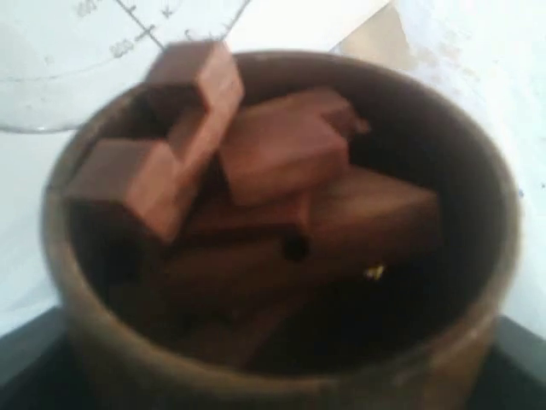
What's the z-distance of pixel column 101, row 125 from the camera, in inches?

3.0 inches

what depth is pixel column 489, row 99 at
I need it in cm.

56.9 centimeters

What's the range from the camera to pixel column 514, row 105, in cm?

56.4 centimeters

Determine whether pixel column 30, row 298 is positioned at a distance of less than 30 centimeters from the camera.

yes

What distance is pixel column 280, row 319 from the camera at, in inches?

3.1 inches

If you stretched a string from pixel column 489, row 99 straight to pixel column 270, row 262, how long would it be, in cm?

59.0 centimeters

